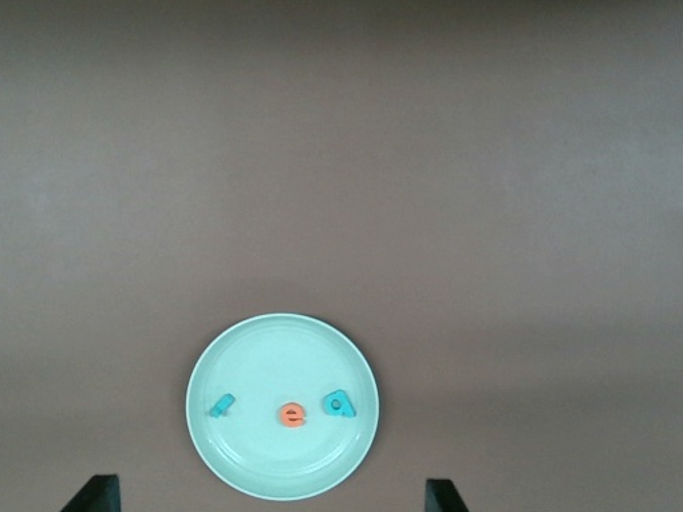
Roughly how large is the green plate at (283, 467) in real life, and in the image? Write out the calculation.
Real size ~ 20.0 cm
Edges: (185, 407), (379, 407)
Size in the image = 379 - 185 = 194 px
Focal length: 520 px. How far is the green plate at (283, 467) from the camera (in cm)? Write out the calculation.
Depth = focal length * real size / size in the image = 520 * 20.0 / 194 = 53.6 cm
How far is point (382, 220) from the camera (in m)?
0.535
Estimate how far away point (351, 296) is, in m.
0.544
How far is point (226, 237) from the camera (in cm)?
53.9
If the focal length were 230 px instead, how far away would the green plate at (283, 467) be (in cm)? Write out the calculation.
Depth = focal length * real size / size in the image = 230 * 20.0 / 194 = 23.7 cm
